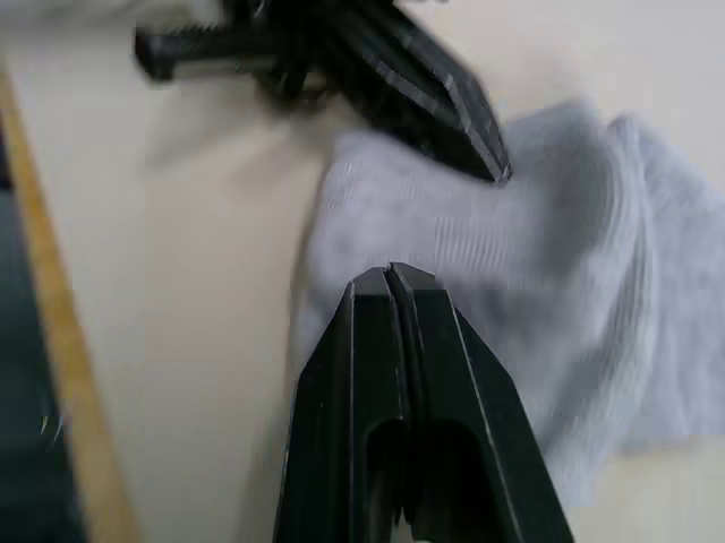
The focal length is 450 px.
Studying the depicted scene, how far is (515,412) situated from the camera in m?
0.060

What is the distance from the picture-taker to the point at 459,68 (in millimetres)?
122

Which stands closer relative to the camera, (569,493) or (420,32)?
(569,493)

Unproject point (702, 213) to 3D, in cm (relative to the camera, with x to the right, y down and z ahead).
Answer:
(8.7, -1.4, 11.2)

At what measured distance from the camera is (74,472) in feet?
0.298

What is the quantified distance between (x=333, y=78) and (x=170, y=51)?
46 mm

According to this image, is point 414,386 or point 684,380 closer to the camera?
point 414,386

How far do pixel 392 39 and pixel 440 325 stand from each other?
0.090 meters

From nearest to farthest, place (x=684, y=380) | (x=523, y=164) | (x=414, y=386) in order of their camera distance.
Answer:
(x=414, y=386)
(x=684, y=380)
(x=523, y=164)

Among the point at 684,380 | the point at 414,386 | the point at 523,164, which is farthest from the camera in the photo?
the point at 523,164

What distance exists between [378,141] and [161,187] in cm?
7.2

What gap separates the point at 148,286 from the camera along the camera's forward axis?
4.74 inches

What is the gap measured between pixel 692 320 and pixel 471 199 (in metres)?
0.058

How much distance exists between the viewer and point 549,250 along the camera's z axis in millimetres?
102

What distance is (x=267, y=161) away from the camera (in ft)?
0.500

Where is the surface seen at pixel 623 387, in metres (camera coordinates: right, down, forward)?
(0.050, 0.023, 0.085)

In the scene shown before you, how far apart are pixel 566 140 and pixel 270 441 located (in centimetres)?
11.0

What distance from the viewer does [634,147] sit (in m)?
0.120

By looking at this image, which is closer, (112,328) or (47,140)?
(112,328)

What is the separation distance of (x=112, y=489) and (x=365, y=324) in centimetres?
6.6

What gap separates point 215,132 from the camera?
0.533 feet

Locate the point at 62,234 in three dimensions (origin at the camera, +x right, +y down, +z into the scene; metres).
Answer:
(-0.090, -0.010, 0.133)

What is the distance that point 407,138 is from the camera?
5.14 inches
